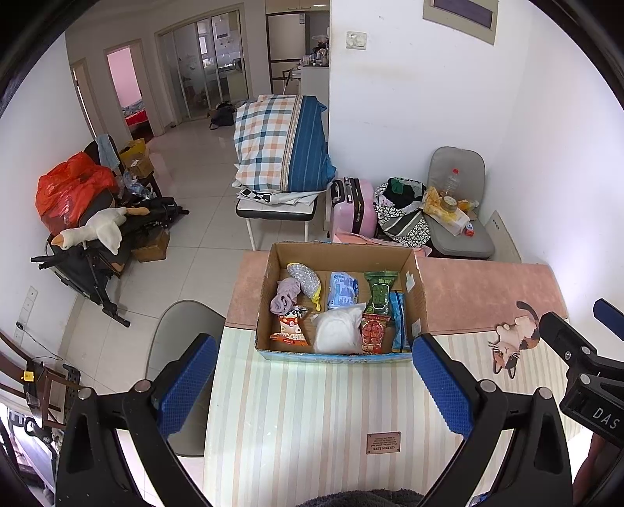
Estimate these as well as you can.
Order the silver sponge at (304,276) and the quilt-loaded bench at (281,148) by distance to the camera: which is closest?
The silver sponge
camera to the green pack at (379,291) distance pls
0.545 meters
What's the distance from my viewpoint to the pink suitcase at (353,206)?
1.158 meters
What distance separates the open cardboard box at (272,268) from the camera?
0.557 meters
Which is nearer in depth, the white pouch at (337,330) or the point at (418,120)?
The white pouch at (337,330)
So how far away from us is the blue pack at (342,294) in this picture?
0.554 meters
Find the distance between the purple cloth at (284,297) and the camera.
0.514 meters
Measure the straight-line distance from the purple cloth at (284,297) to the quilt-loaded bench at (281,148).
0.906 meters
